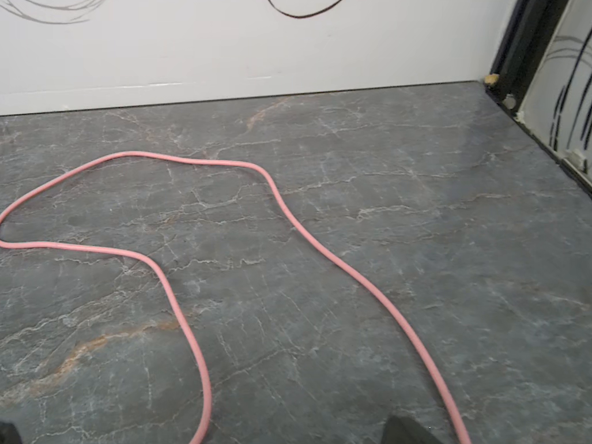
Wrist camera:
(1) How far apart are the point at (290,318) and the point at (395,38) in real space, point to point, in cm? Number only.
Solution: 34
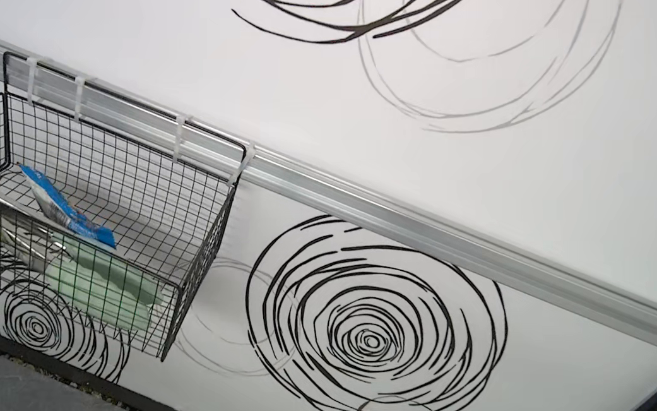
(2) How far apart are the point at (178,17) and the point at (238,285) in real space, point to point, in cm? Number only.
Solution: 30
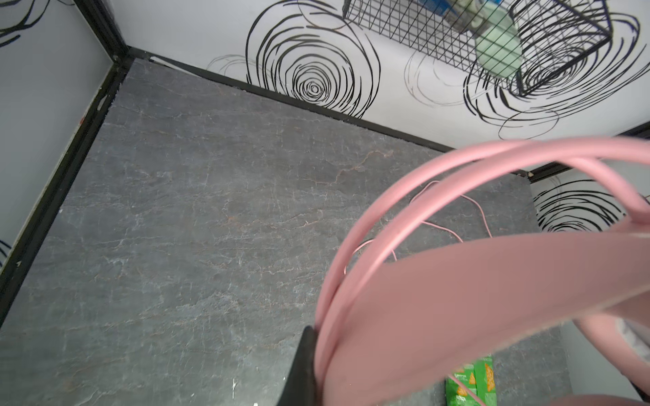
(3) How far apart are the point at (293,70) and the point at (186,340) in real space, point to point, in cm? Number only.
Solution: 55
